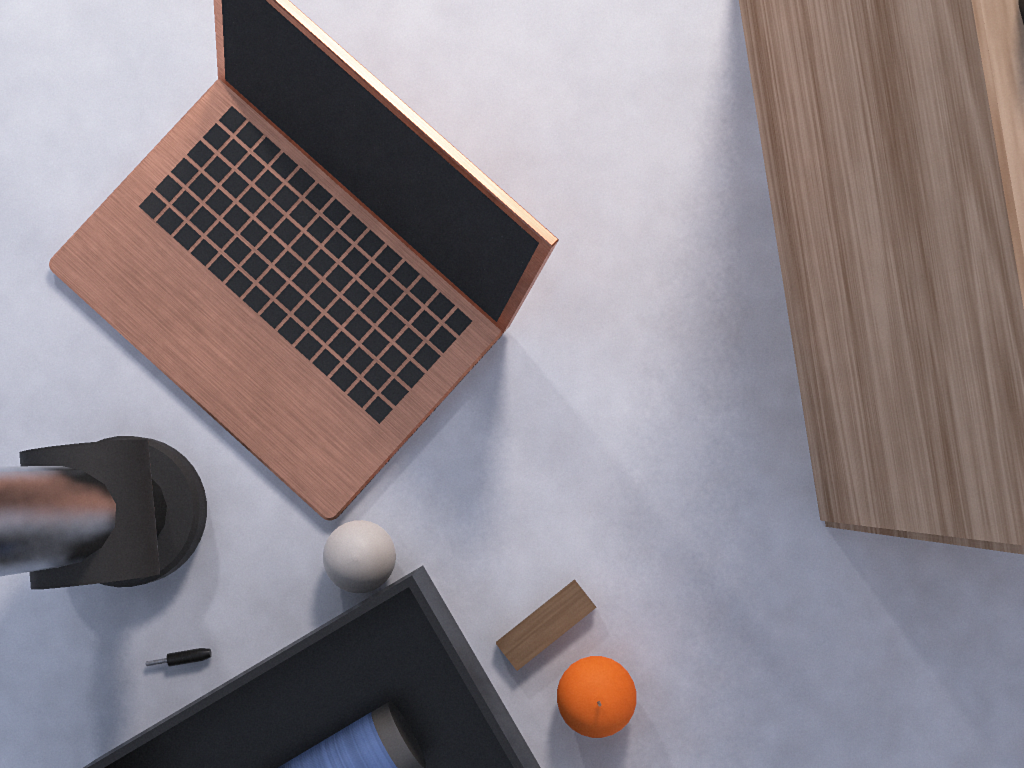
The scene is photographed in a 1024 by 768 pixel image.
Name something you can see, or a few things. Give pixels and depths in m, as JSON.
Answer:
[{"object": "laptop", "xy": [307, 256], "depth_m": 1.104}, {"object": "block", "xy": [545, 625], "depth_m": 1.081}]

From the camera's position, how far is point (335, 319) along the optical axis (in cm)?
110.1

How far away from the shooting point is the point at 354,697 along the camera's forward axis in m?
1.089

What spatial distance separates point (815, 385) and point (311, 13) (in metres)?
0.509

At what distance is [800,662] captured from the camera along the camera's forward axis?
1.093 metres

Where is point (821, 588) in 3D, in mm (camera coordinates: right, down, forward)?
(248, 164, 1098)

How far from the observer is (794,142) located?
1009 millimetres

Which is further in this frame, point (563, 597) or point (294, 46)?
point (563, 597)

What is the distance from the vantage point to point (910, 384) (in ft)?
2.651

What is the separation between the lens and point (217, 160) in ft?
3.642

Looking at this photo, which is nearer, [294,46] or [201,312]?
[294,46]

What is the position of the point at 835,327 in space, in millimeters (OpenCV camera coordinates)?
(228, -40, 966)

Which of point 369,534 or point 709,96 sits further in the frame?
point 709,96

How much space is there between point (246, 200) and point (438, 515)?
29.8 cm

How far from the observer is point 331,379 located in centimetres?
109.7

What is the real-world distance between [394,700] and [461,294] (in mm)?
328

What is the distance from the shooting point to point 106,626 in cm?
109.6

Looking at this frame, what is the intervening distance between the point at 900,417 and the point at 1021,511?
184 mm
